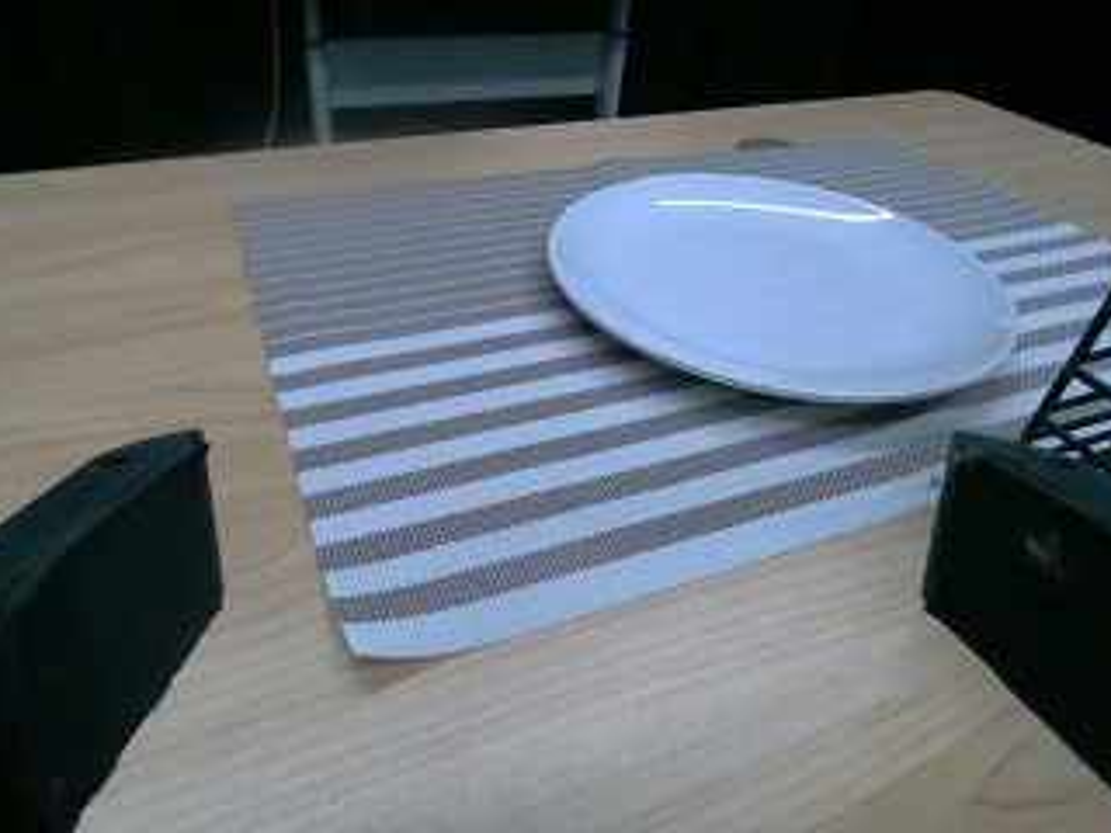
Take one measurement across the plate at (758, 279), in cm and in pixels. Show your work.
Physical size ≈ 19.5 cm
Edges: (548, 242), (1015, 335)
Size in pixels = √((1015 - 548)² + (335 - 242)²) = 476 px
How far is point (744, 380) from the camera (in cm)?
26.7
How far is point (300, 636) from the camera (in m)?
0.201
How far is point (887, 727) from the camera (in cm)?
18.8
